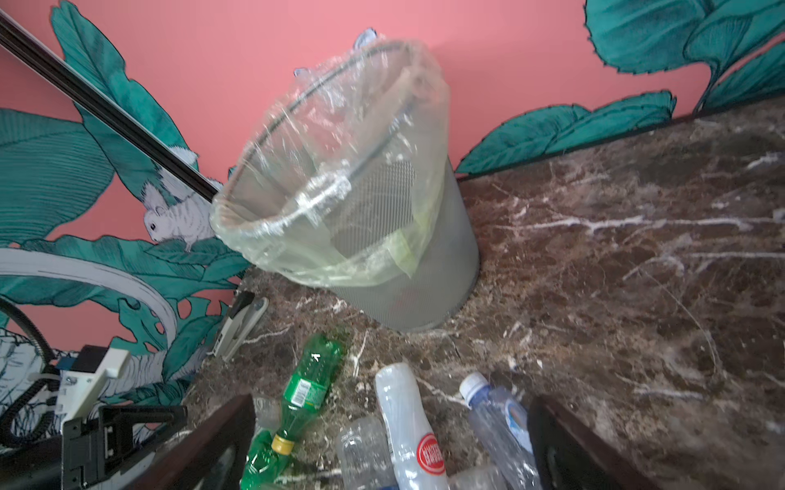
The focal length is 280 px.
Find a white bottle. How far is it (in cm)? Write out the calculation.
Location: (415, 453)
Edges: (387, 435), (430, 424)
Apparent span = sqrt((430 - 387)^2 + (435 - 424)^2) = 44 px
Physical span ≈ 4.9 cm
Depth = focal length * physical span / apparent span = 280 * 4.9 / 44 = 31.2 cm
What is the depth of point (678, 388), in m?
0.259
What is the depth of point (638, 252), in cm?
33.3
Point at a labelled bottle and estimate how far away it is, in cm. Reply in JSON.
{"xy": [497, 415], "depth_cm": 27.5}
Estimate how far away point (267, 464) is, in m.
0.386
